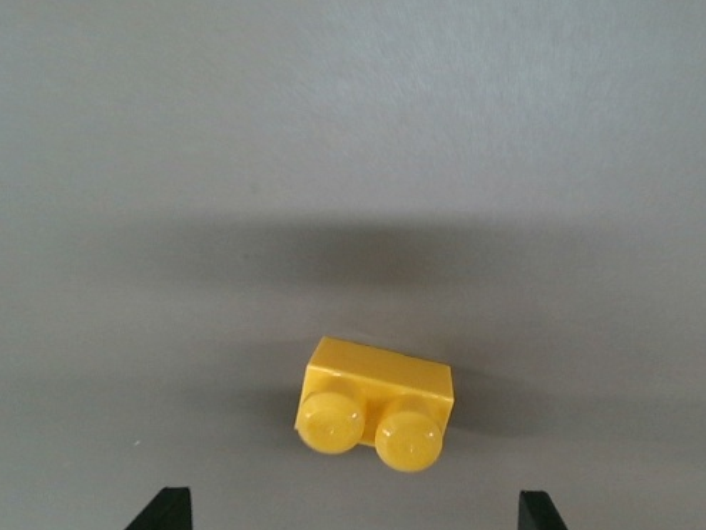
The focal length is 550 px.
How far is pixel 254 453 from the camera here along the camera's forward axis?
0.901ft

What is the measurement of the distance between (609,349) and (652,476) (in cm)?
7.2

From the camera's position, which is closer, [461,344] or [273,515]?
[461,344]

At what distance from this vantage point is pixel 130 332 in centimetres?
26.8

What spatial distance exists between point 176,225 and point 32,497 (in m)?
0.169

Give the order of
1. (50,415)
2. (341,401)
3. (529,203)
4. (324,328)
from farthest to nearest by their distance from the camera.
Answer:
(50,415) > (324,328) > (529,203) > (341,401)

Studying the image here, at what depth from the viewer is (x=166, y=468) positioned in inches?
11.06

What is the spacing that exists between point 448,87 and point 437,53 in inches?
0.56

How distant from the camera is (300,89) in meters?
0.238

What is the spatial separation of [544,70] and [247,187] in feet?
0.443

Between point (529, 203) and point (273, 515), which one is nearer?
point (529, 203)

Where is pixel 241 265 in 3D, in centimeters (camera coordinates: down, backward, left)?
(0.1, -25.6, 5.0)

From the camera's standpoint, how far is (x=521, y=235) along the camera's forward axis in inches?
9.48

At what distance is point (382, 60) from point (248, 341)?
13.9 centimetres

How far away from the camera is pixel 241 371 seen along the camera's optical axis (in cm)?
26.6

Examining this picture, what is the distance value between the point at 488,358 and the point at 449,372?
0.81 inches

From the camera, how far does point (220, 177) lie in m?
0.249

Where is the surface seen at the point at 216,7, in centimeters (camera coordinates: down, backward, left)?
(-10.5, -23.5, 5.6)

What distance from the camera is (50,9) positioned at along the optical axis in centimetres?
24.2

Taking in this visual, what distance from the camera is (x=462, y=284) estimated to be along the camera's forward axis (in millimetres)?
248

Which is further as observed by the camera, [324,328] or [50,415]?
[50,415]

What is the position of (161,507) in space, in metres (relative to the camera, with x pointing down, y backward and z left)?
(0.060, -0.136, 0.047)

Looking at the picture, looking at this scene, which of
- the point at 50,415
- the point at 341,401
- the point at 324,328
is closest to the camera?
the point at 341,401
